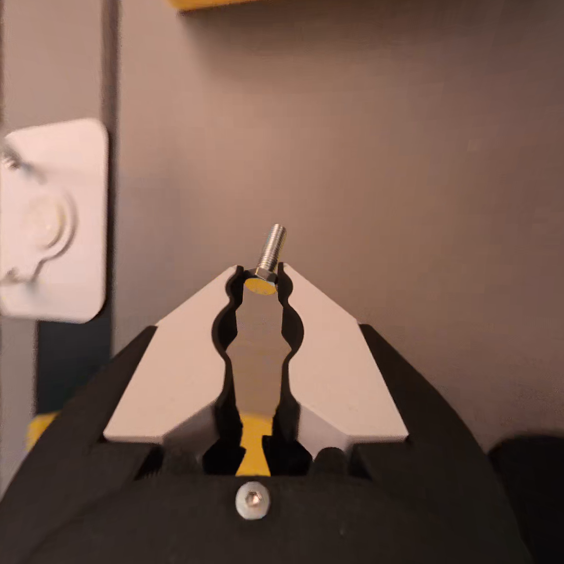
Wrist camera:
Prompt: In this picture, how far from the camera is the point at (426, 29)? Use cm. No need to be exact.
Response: Approximately 26 centimetres.

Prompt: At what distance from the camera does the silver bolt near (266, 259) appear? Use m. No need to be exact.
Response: Approximately 0.15 metres.

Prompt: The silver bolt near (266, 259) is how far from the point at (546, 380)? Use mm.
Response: Approximately 240 millimetres.

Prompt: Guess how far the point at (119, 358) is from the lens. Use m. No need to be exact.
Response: Approximately 0.08 metres.

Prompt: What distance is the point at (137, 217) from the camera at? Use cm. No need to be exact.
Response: Approximately 32 centimetres.

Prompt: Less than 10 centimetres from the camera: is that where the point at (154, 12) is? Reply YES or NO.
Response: NO.

